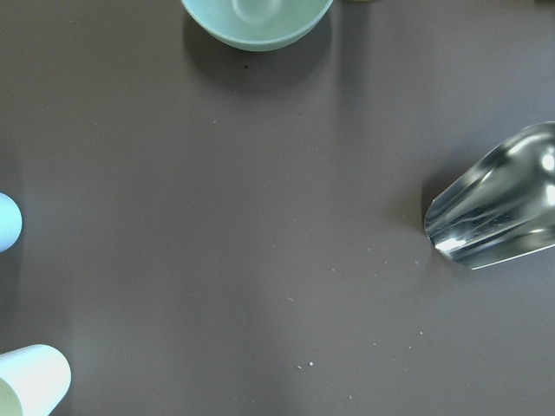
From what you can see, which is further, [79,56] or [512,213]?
[79,56]

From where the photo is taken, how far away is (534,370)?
13.93 inches

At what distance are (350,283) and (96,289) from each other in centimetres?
23.1

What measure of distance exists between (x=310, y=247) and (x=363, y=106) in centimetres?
13.6

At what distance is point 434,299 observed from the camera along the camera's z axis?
14.08 inches

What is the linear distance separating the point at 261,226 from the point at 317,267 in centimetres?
6.3

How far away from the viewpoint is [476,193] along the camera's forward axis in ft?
1.101

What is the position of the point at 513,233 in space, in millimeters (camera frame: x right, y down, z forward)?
(196, 22, 335)

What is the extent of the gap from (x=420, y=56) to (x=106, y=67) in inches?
11.30

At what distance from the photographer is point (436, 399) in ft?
1.167

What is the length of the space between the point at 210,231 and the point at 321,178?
0.111m

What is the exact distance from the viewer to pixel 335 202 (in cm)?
36.2

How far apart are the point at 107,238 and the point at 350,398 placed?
0.862 feet

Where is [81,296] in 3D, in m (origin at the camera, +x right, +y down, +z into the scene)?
(-0.180, 0.082, 0.366)

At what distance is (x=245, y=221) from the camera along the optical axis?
36.3 centimetres

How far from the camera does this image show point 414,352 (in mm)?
357

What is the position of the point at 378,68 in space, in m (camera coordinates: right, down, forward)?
(0.090, -0.126, 0.363)

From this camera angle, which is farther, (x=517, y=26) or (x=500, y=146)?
(x=517, y=26)

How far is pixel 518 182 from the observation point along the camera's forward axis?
33.3 centimetres

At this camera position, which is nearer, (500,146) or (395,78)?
(500,146)

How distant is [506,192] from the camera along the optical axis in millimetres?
334
